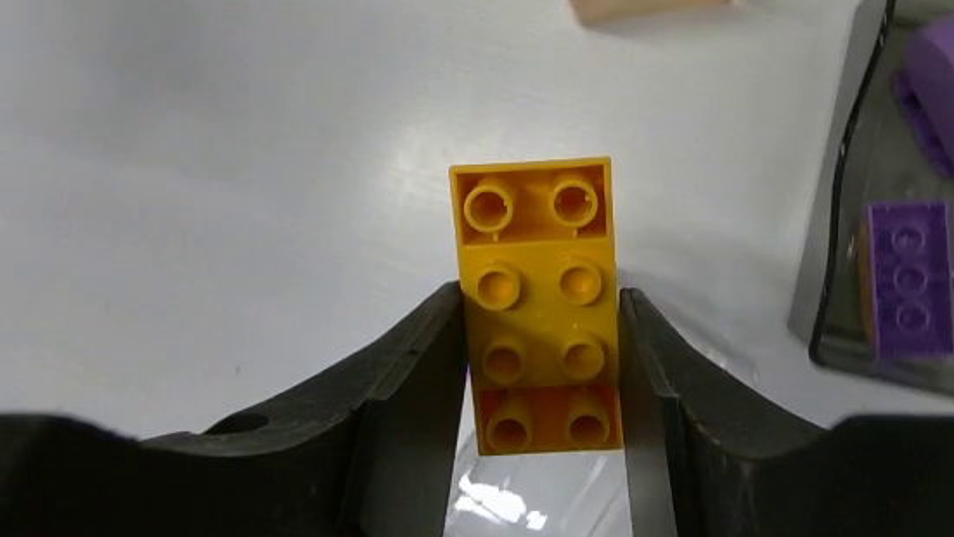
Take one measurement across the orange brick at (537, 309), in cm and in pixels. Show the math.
Real size: about 5.9 cm
Opposite edges: (529, 162), (546, 451)
Size in the image = sqrt((546 - 529)^2 + (451 - 162)^2) = 289 px
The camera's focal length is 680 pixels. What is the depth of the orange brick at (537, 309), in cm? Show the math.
Depth = focal length * real size / size in the image = 680 * 5.9 / 289 = 13.9 cm
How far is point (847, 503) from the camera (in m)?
0.03
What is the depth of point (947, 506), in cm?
3.1
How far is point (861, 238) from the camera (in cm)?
28.5
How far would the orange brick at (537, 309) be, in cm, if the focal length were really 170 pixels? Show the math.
Depth = focal length * real size / size in the image = 170 * 5.9 / 289 = 3.5 cm
